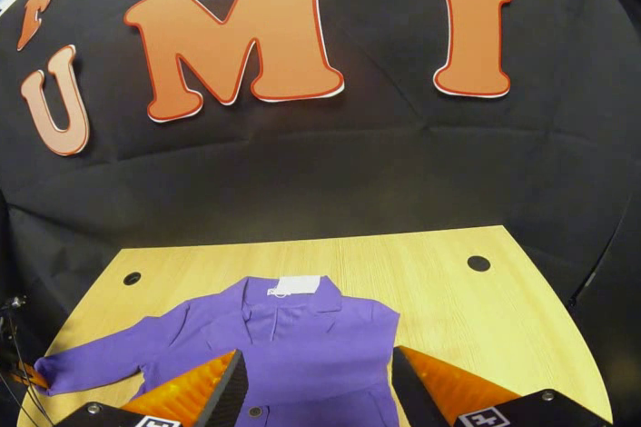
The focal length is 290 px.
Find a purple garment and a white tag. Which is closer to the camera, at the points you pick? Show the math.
Purple garment: pixel (325, 325), depth ≈ 47.5 cm
White tag: pixel (292, 284), depth ≈ 58.4 cm
Comparison: 47.5 < 58.4
Answer: purple garment
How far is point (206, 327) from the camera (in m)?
0.48
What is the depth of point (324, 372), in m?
0.38
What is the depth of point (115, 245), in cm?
75.4
